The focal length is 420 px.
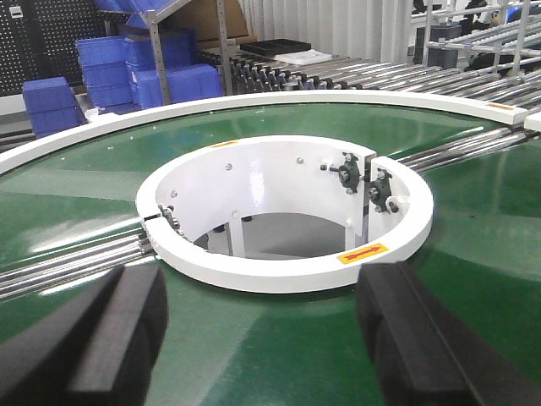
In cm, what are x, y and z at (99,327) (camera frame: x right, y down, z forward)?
(-3.7, 3.3, 9.6)

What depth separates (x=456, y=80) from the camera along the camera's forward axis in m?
1.916

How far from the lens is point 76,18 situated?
3.927m

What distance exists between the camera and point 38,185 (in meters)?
1.095

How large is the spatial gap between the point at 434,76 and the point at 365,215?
1.282 meters

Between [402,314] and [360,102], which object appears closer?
[402,314]

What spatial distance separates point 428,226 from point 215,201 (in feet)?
2.002

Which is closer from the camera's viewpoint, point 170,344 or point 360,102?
point 170,344

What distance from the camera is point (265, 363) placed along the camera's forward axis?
1.702ft

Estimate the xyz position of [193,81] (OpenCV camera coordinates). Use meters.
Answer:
(-0.395, -0.610, 2.470)

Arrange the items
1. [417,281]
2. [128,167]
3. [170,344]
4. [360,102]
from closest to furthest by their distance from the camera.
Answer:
1. [417,281]
2. [170,344]
3. [128,167]
4. [360,102]

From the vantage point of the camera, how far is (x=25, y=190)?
107.1cm

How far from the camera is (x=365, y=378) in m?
0.489

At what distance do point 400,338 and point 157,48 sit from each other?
239.1 cm

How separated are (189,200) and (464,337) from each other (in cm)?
102.1

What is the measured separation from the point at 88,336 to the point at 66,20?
4476 millimetres

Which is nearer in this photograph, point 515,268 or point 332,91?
point 515,268

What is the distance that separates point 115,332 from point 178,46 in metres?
3.226

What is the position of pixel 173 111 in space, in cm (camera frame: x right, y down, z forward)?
(-33.2, -28.0, 159.2)

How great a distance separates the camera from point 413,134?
122.2 centimetres

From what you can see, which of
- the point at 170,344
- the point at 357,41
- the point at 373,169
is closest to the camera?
the point at 170,344

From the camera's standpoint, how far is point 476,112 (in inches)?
51.23

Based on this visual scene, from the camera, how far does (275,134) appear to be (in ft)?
4.384
